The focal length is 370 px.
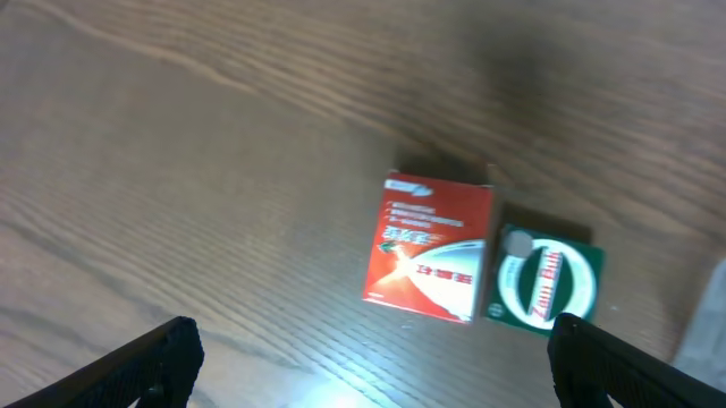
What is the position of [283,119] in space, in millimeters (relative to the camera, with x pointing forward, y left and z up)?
(300, 67, 70)

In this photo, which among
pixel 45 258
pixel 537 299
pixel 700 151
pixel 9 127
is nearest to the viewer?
pixel 537 299

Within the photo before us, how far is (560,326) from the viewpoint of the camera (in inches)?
3.52

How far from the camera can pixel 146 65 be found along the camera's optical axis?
0.327 meters

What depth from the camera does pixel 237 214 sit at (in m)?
0.294

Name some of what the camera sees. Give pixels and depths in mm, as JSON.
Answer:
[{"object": "red box", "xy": [431, 246], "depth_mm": 239}]

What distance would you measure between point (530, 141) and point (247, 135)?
0.723ft

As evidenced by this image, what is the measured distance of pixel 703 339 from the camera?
235 millimetres

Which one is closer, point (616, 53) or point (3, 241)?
point (616, 53)

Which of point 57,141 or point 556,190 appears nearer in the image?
point 556,190

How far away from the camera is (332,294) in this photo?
0.274 metres

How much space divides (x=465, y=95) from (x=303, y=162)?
136mm

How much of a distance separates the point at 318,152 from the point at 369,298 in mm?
121

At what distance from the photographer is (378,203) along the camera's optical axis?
0.279 metres

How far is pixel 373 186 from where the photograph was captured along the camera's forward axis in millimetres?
281

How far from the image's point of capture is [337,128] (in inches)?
11.51

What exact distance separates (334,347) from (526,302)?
137 mm

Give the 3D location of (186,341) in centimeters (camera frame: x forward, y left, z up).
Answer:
(9.0, 4.4, -3.4)
